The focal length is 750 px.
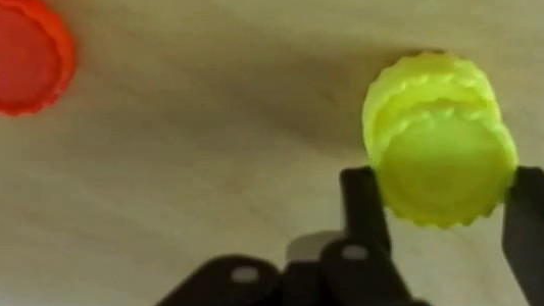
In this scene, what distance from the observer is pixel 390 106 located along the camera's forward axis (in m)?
0.161

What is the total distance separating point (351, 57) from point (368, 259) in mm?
66

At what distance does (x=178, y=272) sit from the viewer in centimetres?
22.6

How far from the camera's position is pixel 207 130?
7.54 inches

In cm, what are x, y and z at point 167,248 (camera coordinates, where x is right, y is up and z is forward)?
(-3.0, -2.7, 21.9)

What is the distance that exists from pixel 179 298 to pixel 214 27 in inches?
3.03

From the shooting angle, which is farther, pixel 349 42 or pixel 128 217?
pixel 128 217

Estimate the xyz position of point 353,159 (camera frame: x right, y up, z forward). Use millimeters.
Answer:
(21, -2, 195)

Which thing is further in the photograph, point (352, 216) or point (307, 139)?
point (307, 139)

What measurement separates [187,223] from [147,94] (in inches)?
1.76

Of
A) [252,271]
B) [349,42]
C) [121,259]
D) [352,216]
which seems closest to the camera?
[252,271]

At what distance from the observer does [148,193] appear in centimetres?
20.6

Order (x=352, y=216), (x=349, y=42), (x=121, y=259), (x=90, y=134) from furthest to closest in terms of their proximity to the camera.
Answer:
1. (x=121, y=259)
2. (x=90, y=134)
3. (x=349, y=42)
4. (x=352, y=216)

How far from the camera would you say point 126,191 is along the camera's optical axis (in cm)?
20.6

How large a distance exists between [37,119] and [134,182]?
0.030 metres

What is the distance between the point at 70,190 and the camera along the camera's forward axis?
0.206 m

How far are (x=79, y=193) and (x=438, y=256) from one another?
0.103 metres

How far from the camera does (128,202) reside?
0.682 feet

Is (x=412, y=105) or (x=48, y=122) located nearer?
(x=412, y=105)

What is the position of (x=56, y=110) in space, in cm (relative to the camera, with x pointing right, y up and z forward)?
(-5.3, 1.1, 18.9)

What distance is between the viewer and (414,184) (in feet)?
0.521

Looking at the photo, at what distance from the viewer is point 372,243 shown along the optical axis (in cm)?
13.0
